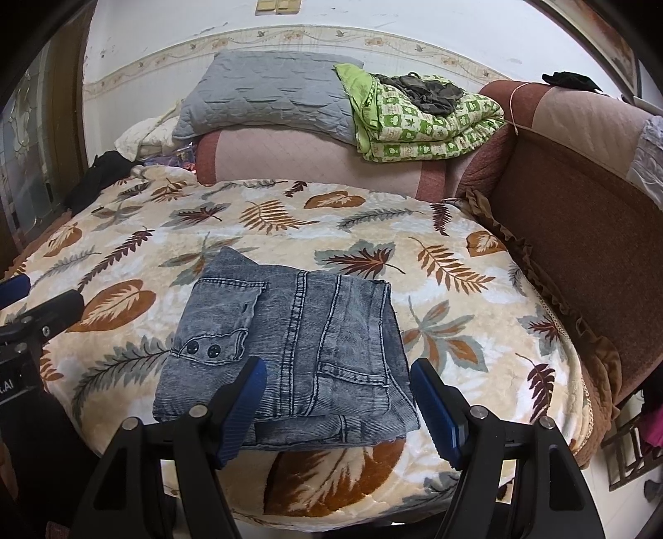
Do you see a bed anywhere? -> yes
